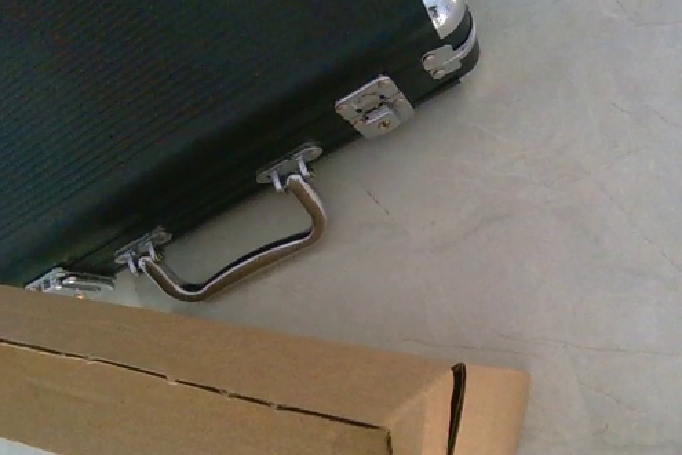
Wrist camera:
**Question:** Does the metal latch at pixel (x=376, y=108) measure less than 1 centimetre from side to side?
(A) No (B) Yes
**Answer:** A

**Question:** Give the depth of the cardboard relative to the camera.
(A) 11.2 centimetres (B) 22.9 centimetres
**Answer:** A

**Question:** Between the metal latch at pixel (x=376, y=108) and the metal handle, which is nearer the lens?
(A) the metal handle (B) the metal latch
**Answer:** B

